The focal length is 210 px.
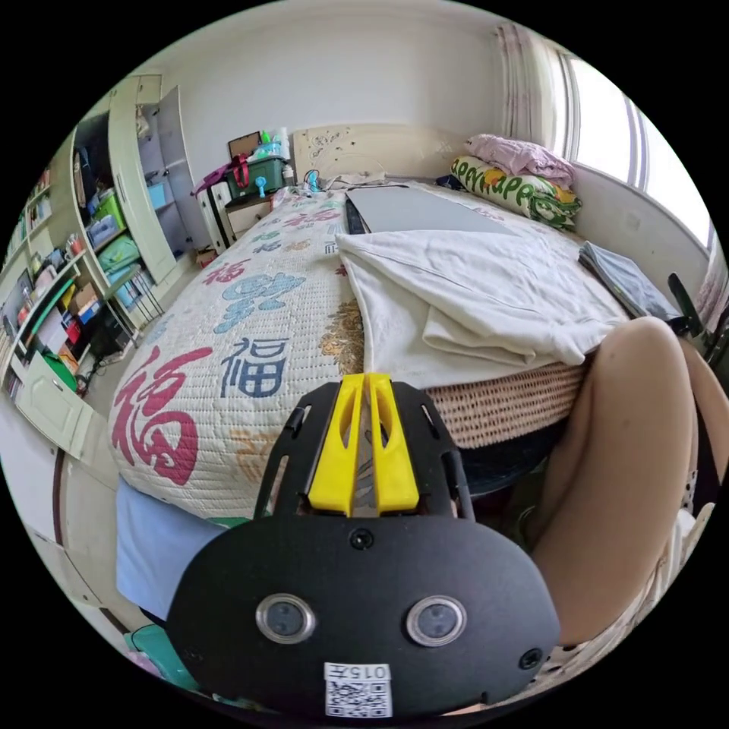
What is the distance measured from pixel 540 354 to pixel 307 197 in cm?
228.0

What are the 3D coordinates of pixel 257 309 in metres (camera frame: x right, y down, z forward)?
(-0.244, -0.140, 0.425)

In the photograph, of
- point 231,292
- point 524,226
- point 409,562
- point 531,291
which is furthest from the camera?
point 524,226

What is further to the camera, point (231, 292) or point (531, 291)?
point (231, 292)

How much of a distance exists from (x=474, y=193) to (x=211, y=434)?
2.960m

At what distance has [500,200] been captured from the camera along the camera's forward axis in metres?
1.413

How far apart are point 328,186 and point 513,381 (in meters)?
2.675

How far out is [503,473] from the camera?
243 millimetres

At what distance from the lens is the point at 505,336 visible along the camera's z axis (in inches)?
9.93

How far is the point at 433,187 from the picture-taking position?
1.827 m

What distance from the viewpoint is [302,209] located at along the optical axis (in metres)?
1.161

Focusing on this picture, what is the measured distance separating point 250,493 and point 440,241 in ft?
2.326

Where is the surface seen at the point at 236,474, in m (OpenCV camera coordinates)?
(-0.198, 0.153, 0.265)

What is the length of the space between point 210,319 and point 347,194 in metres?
1.719

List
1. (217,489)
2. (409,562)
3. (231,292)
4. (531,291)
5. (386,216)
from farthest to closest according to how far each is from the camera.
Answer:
1. (386,216)
2. (231,292)
3. (531,291)
4. (217,489)
5. (409,562)

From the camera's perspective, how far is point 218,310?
0.432 m

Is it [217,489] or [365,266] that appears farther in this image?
[365,266]

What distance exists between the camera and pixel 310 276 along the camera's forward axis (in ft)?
1.676

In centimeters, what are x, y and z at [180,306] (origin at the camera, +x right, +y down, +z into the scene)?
(-55.6, -19.6, 46.7)

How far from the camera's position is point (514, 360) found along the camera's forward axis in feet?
0.873

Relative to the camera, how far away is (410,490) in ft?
0.209

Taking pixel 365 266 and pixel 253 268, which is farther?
pixel 253 268

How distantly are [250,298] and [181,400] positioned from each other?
0.989ft
